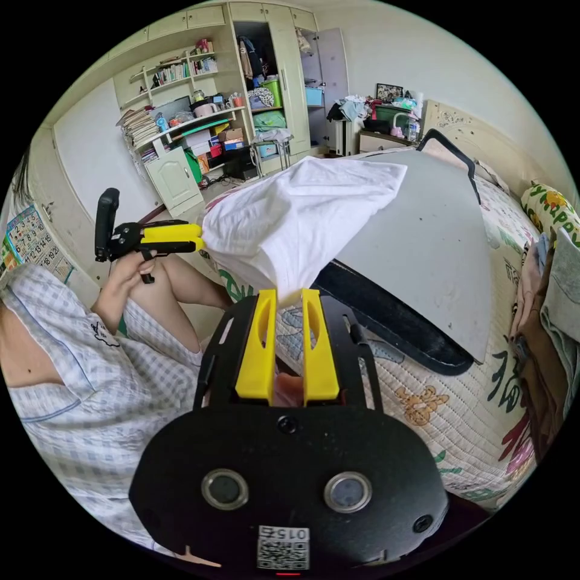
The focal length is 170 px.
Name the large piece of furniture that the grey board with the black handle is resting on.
the bed
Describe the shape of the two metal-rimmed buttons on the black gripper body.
round
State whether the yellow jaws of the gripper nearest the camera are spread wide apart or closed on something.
closed on white cloth
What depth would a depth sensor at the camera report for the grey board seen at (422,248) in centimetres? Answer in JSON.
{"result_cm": 19.9}
